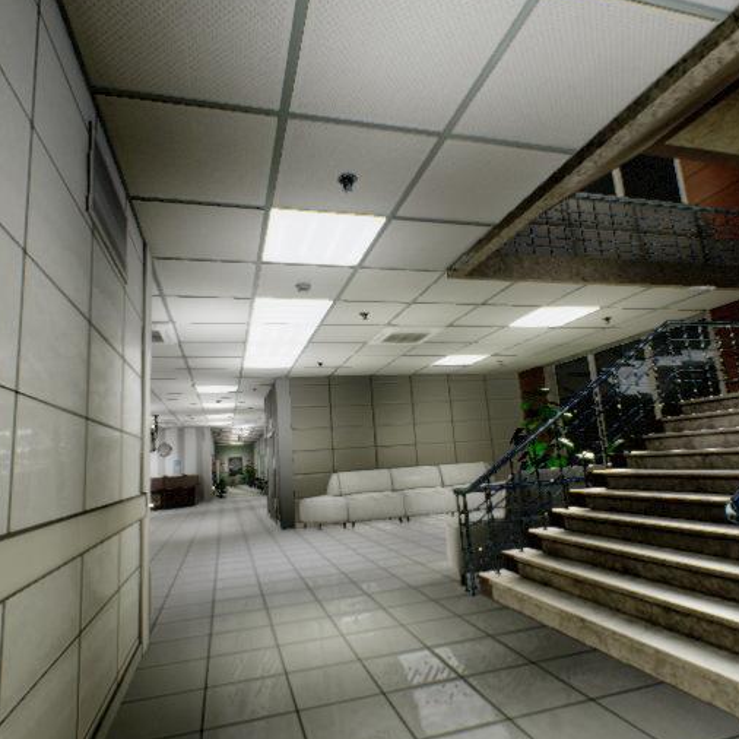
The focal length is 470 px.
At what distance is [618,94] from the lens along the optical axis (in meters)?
2.77

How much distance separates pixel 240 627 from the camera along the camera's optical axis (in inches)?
153

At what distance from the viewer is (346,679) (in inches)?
112

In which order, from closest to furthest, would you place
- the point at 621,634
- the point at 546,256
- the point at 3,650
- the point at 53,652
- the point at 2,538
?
the point at 2,538 < the point at 3,650 < the point at 53,652 < the point at 621,634 < the point at 546,256

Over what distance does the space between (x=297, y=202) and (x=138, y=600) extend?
3.23 m

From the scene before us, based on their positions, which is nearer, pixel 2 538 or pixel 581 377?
pixel 2 538

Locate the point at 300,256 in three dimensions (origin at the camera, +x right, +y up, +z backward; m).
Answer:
(-0.67, 1.08, -4.48)

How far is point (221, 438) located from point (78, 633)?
1142 inches

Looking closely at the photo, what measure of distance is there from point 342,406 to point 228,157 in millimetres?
8027

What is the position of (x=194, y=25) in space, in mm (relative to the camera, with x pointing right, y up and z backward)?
(-786, 1537, -2096)

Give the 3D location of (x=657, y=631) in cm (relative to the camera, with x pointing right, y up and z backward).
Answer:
(177, -161, -292)

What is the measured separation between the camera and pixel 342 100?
2.61 metres

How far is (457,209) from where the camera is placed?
3879mm

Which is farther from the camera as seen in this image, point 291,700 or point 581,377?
point 581,377

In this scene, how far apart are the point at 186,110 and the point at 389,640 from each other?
3.74 metres

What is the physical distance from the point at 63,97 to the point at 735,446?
5455mm

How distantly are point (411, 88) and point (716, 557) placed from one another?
358 cm

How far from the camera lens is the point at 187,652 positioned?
3.41 meters

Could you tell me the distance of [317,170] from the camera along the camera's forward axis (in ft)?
10.5

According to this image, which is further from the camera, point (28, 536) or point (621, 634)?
point (621, 634)

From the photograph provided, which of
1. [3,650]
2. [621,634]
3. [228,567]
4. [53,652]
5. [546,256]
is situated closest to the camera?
[3,650]

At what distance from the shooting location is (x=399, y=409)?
11.1m

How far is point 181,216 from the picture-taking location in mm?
3619
